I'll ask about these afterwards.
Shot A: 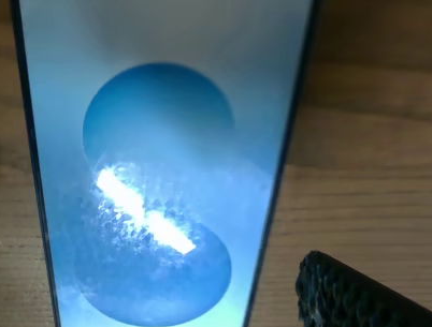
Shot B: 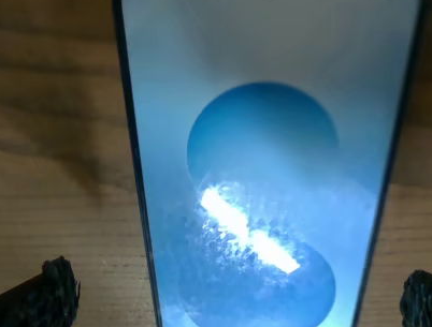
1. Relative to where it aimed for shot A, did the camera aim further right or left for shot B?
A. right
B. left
B. left
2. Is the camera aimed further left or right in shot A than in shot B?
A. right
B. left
A. right
